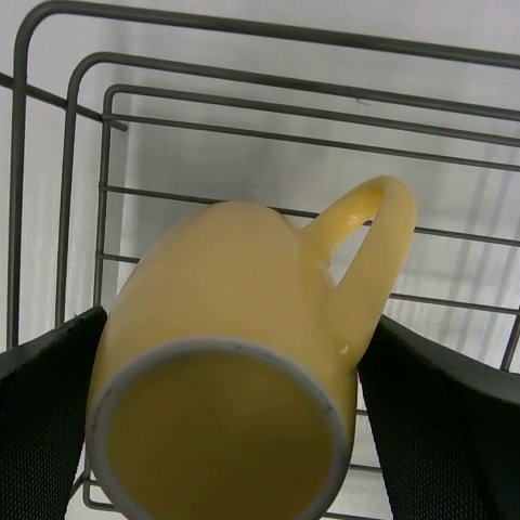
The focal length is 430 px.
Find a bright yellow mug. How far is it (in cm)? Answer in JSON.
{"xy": [222, 401], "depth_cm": 8.9}
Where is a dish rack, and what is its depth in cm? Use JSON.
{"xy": [114, 121], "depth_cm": 18.9}
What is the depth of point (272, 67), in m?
0.185
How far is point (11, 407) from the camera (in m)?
0.087
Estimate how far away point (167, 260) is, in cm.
11.6
